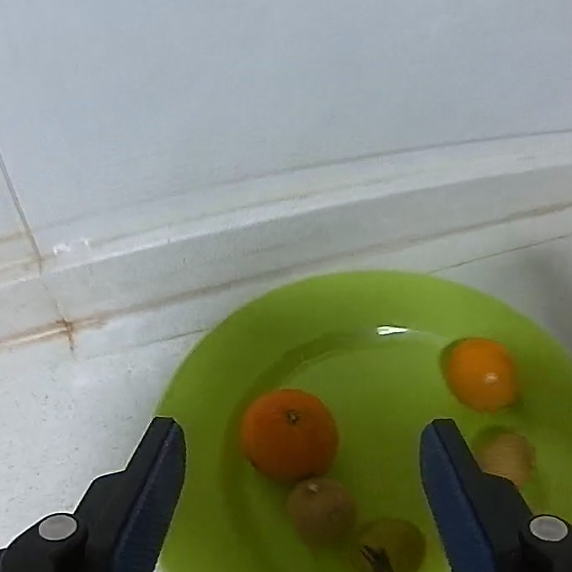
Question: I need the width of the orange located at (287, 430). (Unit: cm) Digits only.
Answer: 3.9

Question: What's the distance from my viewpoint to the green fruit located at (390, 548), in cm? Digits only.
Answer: 17.2

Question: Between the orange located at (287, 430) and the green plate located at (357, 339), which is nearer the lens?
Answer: orange

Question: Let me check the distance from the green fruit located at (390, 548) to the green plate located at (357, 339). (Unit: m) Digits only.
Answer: 0.116

